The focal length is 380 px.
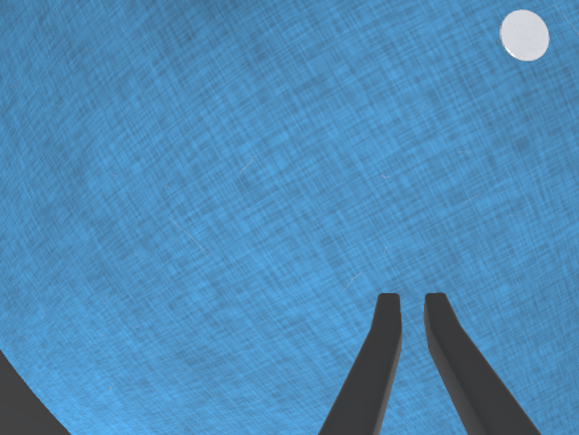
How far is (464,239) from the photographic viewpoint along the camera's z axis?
143 mm

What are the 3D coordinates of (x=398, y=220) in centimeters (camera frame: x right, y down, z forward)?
(4.3, 0.1, 14.7)

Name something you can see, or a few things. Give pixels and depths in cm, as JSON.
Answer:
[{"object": "coin", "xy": [524, 35], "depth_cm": 11.1}]

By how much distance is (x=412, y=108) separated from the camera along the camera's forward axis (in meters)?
0.132

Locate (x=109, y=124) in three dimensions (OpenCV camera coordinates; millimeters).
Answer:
(-86, -42, 162)

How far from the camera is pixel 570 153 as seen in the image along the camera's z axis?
122 mm

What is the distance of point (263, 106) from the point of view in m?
0.144

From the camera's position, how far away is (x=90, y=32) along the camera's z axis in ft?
0.492

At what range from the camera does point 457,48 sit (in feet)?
0.396

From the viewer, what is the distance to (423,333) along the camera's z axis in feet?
0.529

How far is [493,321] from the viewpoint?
0.152m

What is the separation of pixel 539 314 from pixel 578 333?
0.100 feet
